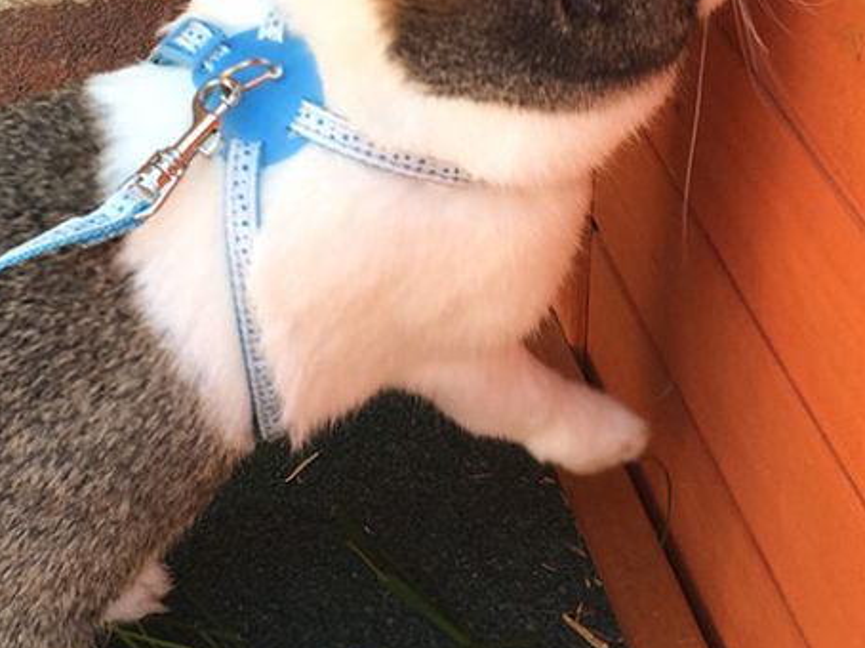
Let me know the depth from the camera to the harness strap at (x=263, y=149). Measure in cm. roughly 69.5 cm
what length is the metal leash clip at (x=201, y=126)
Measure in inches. roughly 1.8 in
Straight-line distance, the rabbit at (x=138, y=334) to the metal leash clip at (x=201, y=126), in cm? roughly 6.0 cm
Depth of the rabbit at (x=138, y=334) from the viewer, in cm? roughly 70.4 cm
